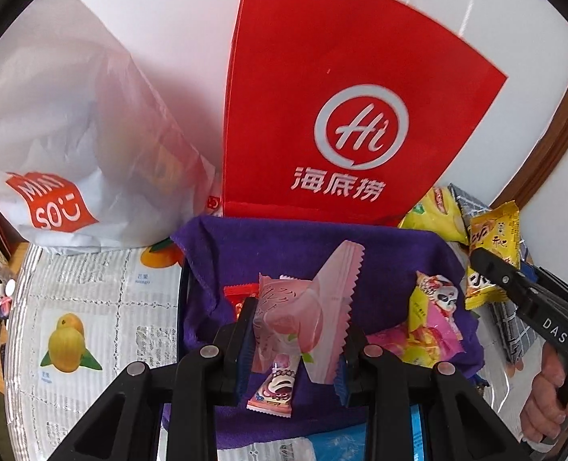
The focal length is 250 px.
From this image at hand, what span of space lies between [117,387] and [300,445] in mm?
176

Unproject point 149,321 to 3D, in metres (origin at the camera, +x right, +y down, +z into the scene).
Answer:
(-0.132, 0.087, 0.204)

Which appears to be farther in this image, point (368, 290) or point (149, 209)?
point (368, 290)

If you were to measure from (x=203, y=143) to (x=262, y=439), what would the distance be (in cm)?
33.3

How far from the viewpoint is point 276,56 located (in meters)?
0.137

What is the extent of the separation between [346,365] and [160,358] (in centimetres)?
19.3

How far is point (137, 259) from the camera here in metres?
0.238

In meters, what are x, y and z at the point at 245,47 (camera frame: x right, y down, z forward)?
(-0.026, -0.120, 0.128)

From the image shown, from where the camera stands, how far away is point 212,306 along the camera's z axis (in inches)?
8.72

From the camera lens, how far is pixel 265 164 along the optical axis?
0.216m

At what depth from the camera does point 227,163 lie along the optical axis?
211mm

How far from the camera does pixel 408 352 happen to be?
178 mm

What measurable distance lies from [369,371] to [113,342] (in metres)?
0.234

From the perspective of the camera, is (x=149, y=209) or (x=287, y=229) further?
(x=287, y=229)

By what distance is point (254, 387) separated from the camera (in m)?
0.186

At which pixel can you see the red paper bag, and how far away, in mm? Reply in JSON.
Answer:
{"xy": [334, 95], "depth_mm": 165}

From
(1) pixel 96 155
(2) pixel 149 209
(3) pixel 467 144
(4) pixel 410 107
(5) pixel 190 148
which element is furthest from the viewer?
(3) pixel 467 144

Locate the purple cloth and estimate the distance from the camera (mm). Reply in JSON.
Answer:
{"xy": [230, 252], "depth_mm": 263}

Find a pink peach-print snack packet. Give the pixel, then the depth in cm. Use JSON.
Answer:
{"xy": [294, 316], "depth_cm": 9.4}

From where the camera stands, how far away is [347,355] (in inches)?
2.84
